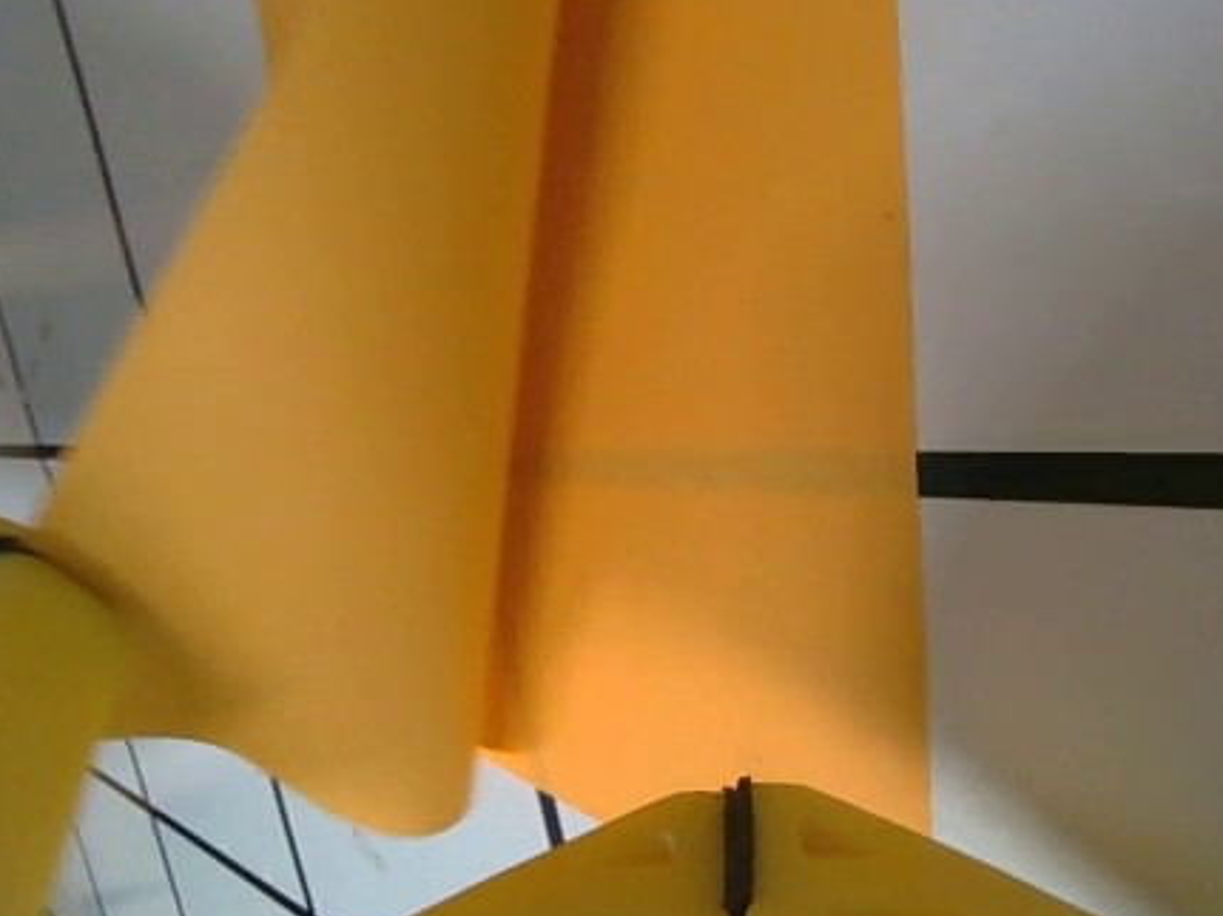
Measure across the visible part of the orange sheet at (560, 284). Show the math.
Actual size ≈ 6.4 cm
Edges: (166, 289), (905, 280)
Apparent size = √((905 − 166)² + (289 − 280)²) = 739 px
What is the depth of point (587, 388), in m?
0.121
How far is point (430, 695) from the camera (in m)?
0.129
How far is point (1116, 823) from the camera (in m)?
0.089
